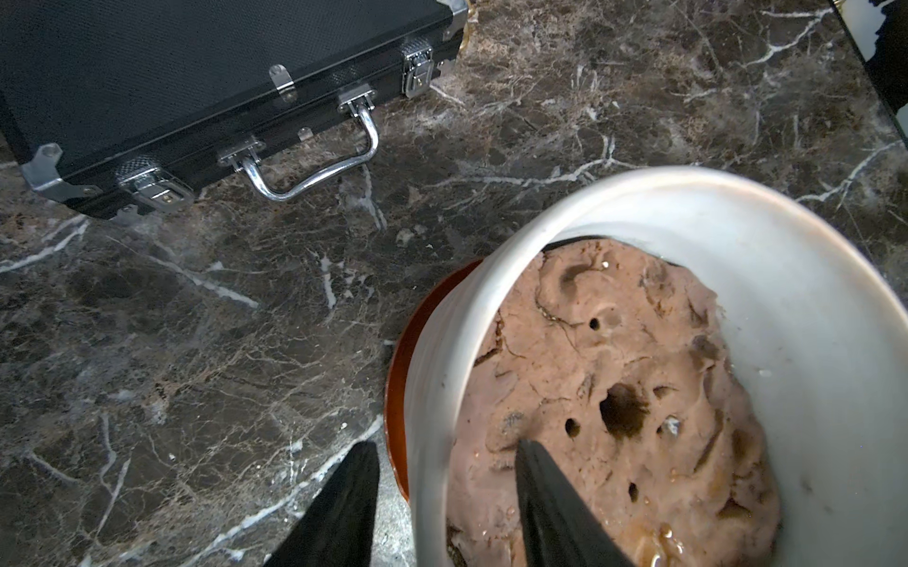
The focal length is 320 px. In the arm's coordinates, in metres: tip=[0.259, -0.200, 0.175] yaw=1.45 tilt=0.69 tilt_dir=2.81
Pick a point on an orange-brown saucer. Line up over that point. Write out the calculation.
Orange-brown saucer: at (397, 373)
Where the gripper would land: (446, 454)
Offset right in the picture ~ -0.013 m
Offset up in the picture ~ 0.013 m
Picture right, in the arm's axes = (cos(yaw), sin(yaw)) = (cos(1.45), sin(1.45)) = (0.121, 0.993)
Picture up, in the arm's axes = (-sin(yaw), cos(yaw)) = (-0.993, 0.121)
Move = offset right * picture right + offset up * picture up = -0.013 * (0.121, 0.993) + 0.013 * (-0.993, 0.121) = (-0.014, -0.011) m
Goal = tip + move = (0.259, -0.200) + (-0.014, -0.011) = (0.245, -0.211) m
Distance to move = sqrt((-0.014)**2 + (-0.011)**2) = 0.018 m
Lined up to begin with (within 0.02 m)? 0.018 < 0.02, so yes
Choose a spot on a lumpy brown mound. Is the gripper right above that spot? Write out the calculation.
Lumpy brown mound: at (615, 392)
Where the gripper would land: (446, 454)
Offset right in the picture ~ 0.096 m
Offset up in the picture ~ 0.008 m
Picture right, in the arm's axes = (cos(yaw), sin(yaw)) = (cos(1.45), sin(1.45)) = (0.121, 0.993)
Picture up, in the arm's axes = (-sin(yaw), cos(yaw)) = (-0.993, 0.121)
Move = offset right * picture right + offset up * picture up = 0.096 * (0.121, 0.993) + 0.008 * (-0.993, 0.121) = (0.004, 0.096) m
Goal = tip + move = (0.259, -0.200) + (0.004, 0.096) = (0.263, -0.104) m
Distance to move = sqrt(0.004**2 + 0.096**2) = 0.096 m
Lined up (within 0.02 m)? 0.096 >= 0.02, so no
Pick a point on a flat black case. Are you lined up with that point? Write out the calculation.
Flat black case: at (196, 73)
Where the gripper would land: (446, 454)
Offset right in the picture ~ -0.143 m
Offset up in the picture ~ 0.188 m
Picture right, in the arm's axes = (cos(yaw), sin(yaw)) = (cos(1.45), sin(1.45)) = (0.121, 0.993)
Picture up, in the arm's axes = (-sin(yaw), cos(yaw)) = (-0.993, 0.121)
Move = offset right * picture right + offset up * picture up = -0.143 * (0.121, 0.993) + 0.188 * (-0.993, 0.121) = (-0.204, -0.119) m
Goal = tip + move = (0.259, -0.200) + (-0.204, -0.119) = (0.055, -0.319) m
Distance to move = sqrt((-0.204)**2 + (-0.119)**2) = 0.236 m
Lined up (within 0.02 m)? 0.236 >= 0.02, so no
